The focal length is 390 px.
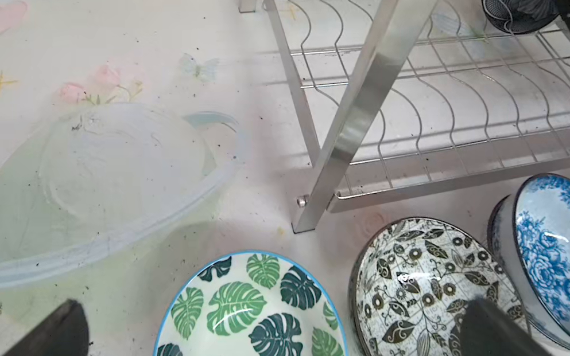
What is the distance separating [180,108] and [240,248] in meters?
0.147

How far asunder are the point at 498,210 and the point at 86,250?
1.091 feet

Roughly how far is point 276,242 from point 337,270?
0.185 feet

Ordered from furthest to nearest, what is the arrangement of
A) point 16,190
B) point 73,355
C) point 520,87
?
point 520,87 → point 16,190 → point 73,355

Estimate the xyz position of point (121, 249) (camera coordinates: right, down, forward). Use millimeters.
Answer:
(-134, 52, 329)

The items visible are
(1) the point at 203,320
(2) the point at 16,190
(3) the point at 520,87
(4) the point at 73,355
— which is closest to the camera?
(4) the point at 73,355

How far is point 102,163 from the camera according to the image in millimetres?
354

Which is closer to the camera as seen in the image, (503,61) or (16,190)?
(16,190)

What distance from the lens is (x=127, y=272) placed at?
32.3 cm

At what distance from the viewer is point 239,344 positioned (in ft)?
1.009

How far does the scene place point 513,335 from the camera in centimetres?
8.8

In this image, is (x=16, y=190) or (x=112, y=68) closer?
(x=16, y=190)

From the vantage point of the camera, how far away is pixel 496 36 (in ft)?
1.649

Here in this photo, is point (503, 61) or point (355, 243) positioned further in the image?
point (503, 61)

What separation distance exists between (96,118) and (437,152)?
0.349 meters

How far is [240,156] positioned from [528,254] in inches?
10.40

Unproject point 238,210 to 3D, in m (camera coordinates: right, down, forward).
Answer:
(-0.043, 0.024, 0.357)

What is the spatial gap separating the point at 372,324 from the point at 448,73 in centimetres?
29.8

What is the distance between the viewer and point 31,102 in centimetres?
36.7

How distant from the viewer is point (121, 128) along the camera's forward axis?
0.371m

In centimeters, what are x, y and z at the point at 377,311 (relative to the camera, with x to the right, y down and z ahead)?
(7.0, 9.2, 31.7)

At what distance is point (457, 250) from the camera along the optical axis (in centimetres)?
31.1

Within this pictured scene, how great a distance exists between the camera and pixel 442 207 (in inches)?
15.29
